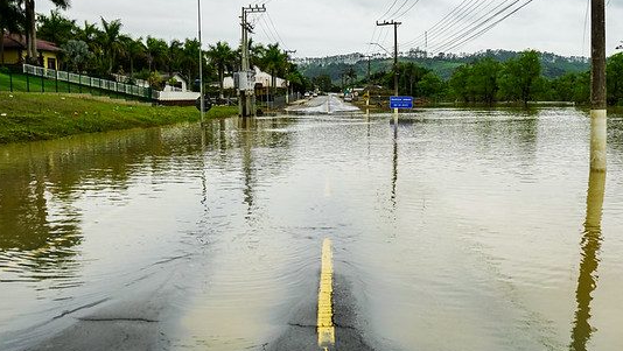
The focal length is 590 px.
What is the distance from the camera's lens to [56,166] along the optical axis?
1934 centimetres

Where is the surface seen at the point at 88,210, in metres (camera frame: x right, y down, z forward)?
(-4.39, 0.69, 11.64)

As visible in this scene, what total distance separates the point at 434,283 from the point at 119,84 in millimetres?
60886

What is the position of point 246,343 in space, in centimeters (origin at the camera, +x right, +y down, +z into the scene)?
(-56, 145, 509)

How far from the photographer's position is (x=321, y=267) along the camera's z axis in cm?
747

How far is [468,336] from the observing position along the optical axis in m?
5.21

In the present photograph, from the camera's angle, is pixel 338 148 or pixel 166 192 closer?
pixel 166 192

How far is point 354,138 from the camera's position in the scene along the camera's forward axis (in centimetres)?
3192

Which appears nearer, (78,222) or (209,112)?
(78,222)

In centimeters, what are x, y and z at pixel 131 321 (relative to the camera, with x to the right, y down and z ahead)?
(-173, 140, 570)

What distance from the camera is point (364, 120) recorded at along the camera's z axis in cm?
5417

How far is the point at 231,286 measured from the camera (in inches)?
266

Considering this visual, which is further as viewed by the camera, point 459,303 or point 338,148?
point 338,148

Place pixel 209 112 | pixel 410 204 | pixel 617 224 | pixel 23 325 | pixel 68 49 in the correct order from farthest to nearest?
pixel 68 49 → pixel 209 112 → pixel 410 204 → pixel 617 224 → pixel 23 325

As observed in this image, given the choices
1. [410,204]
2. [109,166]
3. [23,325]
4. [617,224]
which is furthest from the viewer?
[109,166]

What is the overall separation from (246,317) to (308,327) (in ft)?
2.24

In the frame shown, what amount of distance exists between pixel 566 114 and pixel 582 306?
6518 cm

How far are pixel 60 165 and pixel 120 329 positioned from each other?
15779 mm

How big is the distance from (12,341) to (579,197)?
36.7 feet

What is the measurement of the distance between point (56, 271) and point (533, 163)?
15.4 metres

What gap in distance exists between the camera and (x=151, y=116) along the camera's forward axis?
49373mm

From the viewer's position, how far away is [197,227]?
9977mm

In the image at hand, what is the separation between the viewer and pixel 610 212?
1090 centimetres
